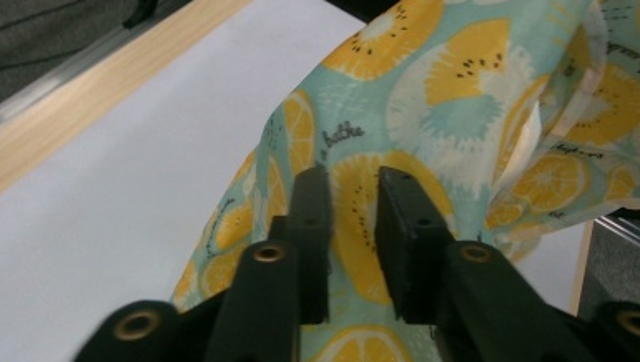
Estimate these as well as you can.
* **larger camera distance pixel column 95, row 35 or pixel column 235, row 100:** pixel column 95, row 35
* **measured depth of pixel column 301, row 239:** 7 cm
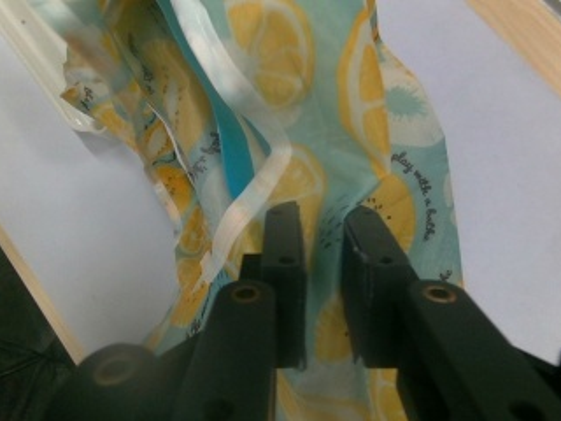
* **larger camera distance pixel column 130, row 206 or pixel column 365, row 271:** pixel column 130, row 206
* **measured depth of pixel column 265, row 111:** 10 cm
